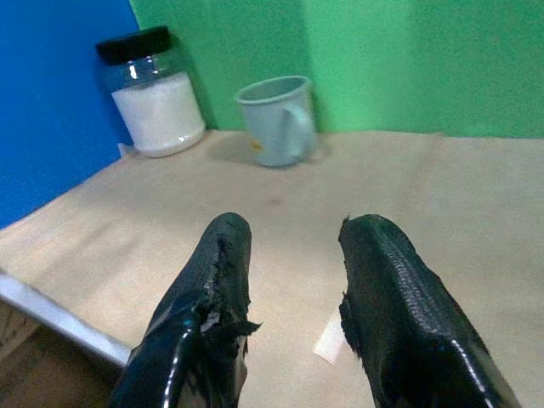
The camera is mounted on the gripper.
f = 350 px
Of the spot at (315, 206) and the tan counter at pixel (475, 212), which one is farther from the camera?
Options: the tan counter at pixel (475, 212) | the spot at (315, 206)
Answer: the spot at (315, 206)
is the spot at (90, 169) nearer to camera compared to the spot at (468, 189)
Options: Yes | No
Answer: No
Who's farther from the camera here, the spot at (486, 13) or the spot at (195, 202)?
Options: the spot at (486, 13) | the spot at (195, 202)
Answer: the spot at (195, 202)
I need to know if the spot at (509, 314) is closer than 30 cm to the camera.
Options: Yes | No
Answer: Yes
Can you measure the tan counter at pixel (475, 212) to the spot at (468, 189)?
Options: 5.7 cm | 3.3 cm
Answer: 3.3 cm
